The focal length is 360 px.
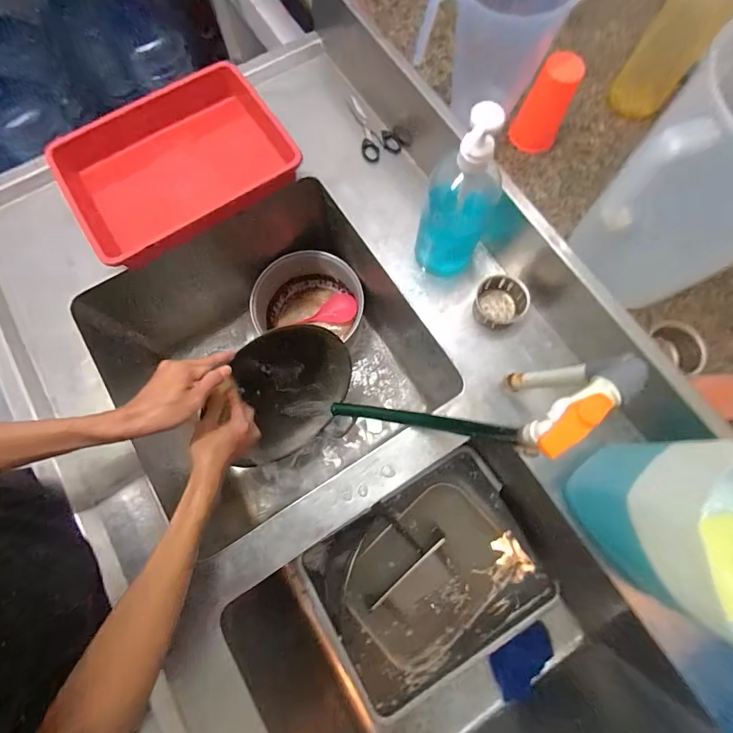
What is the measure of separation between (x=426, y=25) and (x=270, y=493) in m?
0.84

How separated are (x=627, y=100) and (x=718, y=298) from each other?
34.8 cm

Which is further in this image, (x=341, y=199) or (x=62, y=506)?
(x=341, y=199)

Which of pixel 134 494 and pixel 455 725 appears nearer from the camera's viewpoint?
pixel 134 494

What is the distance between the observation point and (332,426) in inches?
29.76

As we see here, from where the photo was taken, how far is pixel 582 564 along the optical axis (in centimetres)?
60.3

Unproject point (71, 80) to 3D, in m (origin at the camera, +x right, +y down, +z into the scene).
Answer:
(-1.139, -1.101, 1.404)

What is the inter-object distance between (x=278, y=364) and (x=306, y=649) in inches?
21.40

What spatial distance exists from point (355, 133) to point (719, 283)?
627mm

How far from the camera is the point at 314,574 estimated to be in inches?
24.57

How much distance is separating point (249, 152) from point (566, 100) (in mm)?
525

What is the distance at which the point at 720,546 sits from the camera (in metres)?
0.34

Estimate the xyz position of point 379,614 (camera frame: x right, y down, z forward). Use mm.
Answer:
(22, 431, 632)

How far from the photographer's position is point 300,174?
25.16 inches

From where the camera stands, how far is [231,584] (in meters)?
0.47

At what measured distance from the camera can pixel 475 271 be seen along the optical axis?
0.55 meters

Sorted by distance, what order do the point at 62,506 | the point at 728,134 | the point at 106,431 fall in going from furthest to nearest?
the point at 62,506
the point at 106,431
the point at 728,134

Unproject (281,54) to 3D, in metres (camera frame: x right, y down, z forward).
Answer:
(-0.159, -0.582, 0.678)

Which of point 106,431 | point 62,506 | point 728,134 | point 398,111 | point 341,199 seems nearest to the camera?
point 728,134

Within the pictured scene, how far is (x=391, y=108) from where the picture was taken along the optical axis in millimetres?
697

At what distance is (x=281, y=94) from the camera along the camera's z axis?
0.68 meters

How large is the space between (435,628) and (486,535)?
0.583ft

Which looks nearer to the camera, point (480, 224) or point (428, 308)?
point (480, 224)
